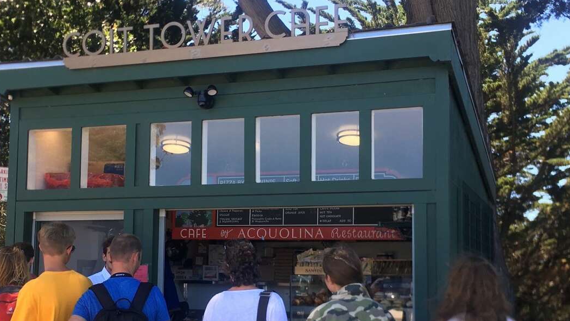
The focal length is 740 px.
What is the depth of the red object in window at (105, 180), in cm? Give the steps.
Endpoints: (86, 180), (124, 179)
Real size ≈ 32.2 cm
Size in pixels = √((124 − 86)² + (180 − 179)²) = 38 px
Distance = focal length × real size ÷ size in pixels = 740 × 32.2 ÷ 38 = 627.1 cm
